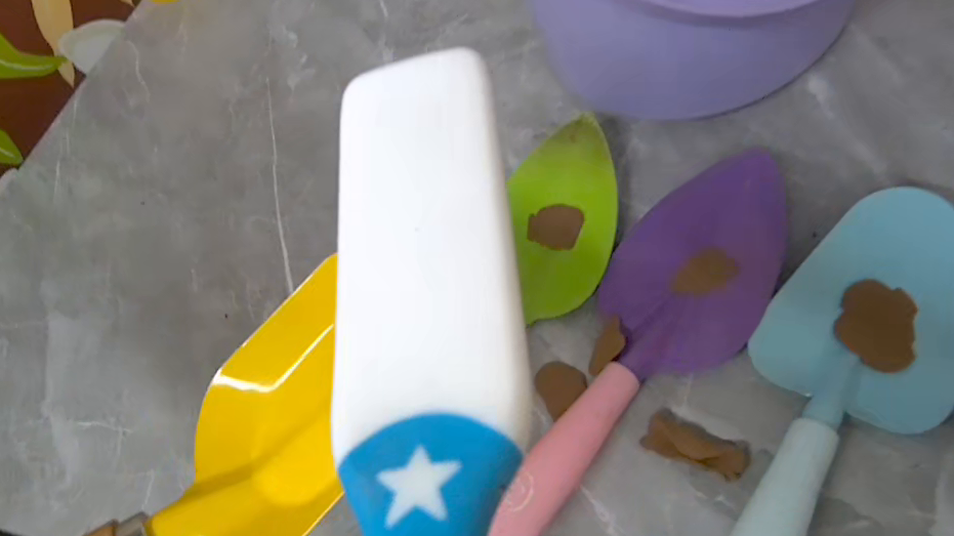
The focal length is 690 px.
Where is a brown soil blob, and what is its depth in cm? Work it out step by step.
Position in the image: (873, 326)
Opposite edges: (867, 366), (891, 288)
Apparent size = √((891 - 867)² + (366 - 288)²) = 82 px
Actual size ≈ 3.2 cm
Distance = focal length · actual size / apparent size = 690 · 3.2 / 82 = 26.9 cm
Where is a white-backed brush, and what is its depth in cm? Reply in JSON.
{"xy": [427, 255], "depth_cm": 12.6}
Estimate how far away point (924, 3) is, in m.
0.34
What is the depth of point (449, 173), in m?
0.14
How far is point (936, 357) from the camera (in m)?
0.27
